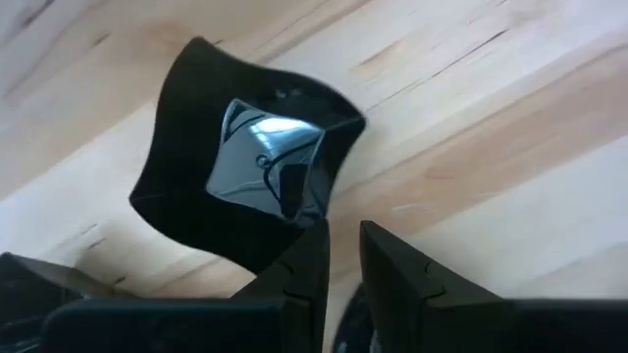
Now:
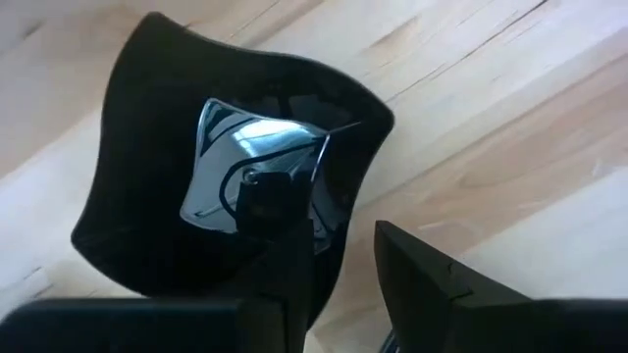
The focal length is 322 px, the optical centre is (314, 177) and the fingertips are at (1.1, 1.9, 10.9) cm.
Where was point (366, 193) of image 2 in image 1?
[350, 179]
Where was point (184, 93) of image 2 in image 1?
[217, 96]
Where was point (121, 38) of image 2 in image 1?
[170, 52]
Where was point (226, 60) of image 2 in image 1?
[245, 73]
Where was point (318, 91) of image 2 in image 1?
[313, 98]
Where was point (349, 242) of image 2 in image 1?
[332, 219]
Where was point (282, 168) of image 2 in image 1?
[289, 156]
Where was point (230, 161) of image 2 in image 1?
[247, 149]
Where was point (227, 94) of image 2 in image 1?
[246, 96]
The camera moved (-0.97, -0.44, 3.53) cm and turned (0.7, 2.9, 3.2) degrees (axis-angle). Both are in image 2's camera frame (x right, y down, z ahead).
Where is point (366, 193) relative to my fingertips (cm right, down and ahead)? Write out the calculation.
In image 1: (350, 179)
Lens distortion: small
Corrected for the turn = (350, 179) rotated by (-0.7, -2.9, -3.2) degrees = (334, 181)
Shift in x = 334 − 366 = -32 px
Pixels from centre = 334 − 314 = 20 px
Depth = (focal length × move right − pixels from centre × move ahead) ÷ shift = (322 × (-0.97) − 20 × 3.53) ÷ (-32) = (-312.34 − 70.6) ÷ (-32) = -382.94 ÷ (-32) = 12.0 cm
Right of the camera = (x − centre x) × depth ÷ focal length = (366 − 314) × 12.0 ÷ 322 = 1.9 cm
Down from the camera = (y − centre y) × depth ÷ focal length = (193 − 177) × 12.0 ÷ 322 = 0.6 cm
From the fingertips = (right, down, depth) − fingertips = (1.9, 0.6, 12.0) − (1.1, 1.9, 10.9) = (0.8, -1.3, 1.1) cm
Would the fingertips close on that exact spot? maybe
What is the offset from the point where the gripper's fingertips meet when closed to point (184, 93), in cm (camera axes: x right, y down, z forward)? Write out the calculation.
In image 1: (217, 96)
Lens distortion: small
Corrected for the turn = (217, 96) rotated by (-0.7, -2.9, -3.2) degrees = (195, 105)
Shift in y = 105 − 93 = 12 px
Pixels from centre = 105 − 177 = -72 px
Depth = (focal length × move down − pixels from centre × move ahead) ÷ shift = (322 × (-0.44) − (-72) × 3.53) ÷ 12 = (-141.68 − (-254.16)) ÷ 12 = 112.48 ÷ 12 = 9.4 cm
Right of the camera = (x − centre x) × depth ÷ focal length = (184 − 314) × 9.4 ÷ 322 = -3.8 cm
Down from the camera = (y − centre y) × depth ÷ focal length = (93 − 177) × 9.4 ÷ 322 = -2.5 cm
From the fingertips = (right, down, depth) − fingertips = (-3.8, -2.5, 9.4) − (1.1, 1.9, 10.9) = (-4.9, -4.4, -1.5) cm
Would the fingertips close on that exact spot? no
